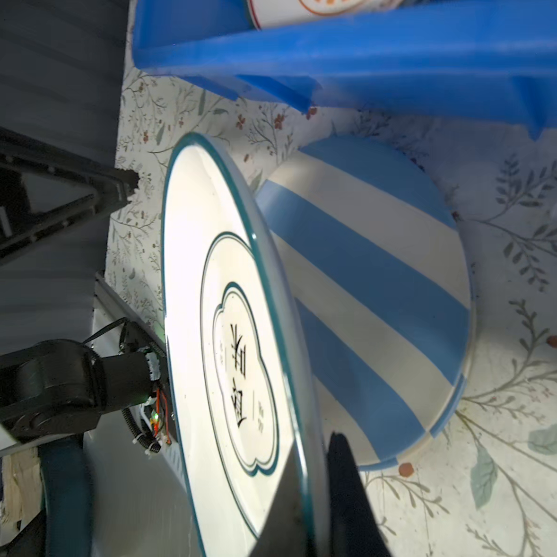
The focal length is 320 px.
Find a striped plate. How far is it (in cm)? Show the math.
Pixel: (359, 220)
Endpoints: (334, 136), (424, 444)
Size in pixels = sqrt((424 - 334)^2 + (444 - 136)^2) = 321 px
Actual size ≈ 18.3 cm
Distance = focal length * actual size / size in pixels = 320 * 18.3 / 321 = 18.2 cm
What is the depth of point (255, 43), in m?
0.132
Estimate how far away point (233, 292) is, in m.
0.152
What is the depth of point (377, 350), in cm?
19.4
